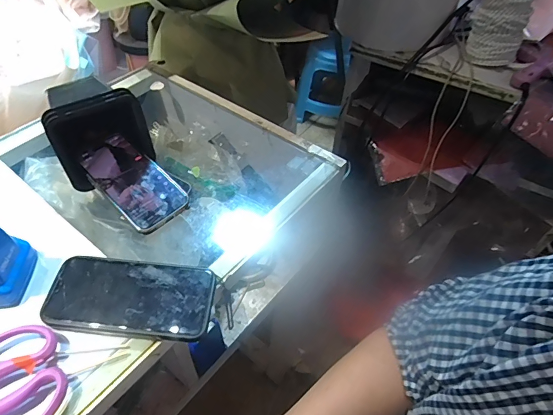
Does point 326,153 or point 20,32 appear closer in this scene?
point 326,153

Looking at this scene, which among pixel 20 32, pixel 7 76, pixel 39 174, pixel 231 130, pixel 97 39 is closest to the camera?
pixel 39 174

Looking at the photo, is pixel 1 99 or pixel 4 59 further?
pixel 4 59

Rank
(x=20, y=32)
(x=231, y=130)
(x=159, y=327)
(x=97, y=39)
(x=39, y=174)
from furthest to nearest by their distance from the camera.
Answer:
(x=97, y=39) > (x=20, y=32) > (x=231, y=130) > (x=39, y=174) > (x=159, y=327)

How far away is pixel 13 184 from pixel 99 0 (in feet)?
1.00

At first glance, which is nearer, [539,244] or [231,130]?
[231,130]

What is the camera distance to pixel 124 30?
127.0 cm

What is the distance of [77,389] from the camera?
0.31 metres

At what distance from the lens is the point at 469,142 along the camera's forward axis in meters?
0.87

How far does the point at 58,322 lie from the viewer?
340 mm

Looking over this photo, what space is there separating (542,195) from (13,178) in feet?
3.10

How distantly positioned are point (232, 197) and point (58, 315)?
276 millimetres

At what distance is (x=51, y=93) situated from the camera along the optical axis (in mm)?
492

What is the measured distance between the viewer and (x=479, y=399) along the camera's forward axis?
22.2 cm

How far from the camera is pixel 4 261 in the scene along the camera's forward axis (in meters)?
0.35

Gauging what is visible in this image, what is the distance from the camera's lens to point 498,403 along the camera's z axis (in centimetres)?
21.5

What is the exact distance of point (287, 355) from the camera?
1084 millimetres

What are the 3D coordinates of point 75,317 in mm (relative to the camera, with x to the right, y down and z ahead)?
(-190, 104, 342)

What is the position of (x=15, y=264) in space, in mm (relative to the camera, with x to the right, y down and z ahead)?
(-263, 57, 364)

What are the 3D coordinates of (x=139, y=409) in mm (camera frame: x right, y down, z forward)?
(-170, 251, 450)

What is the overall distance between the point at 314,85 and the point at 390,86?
126.8cm

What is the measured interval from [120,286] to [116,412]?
19.6cm

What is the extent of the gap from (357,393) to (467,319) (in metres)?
0.12
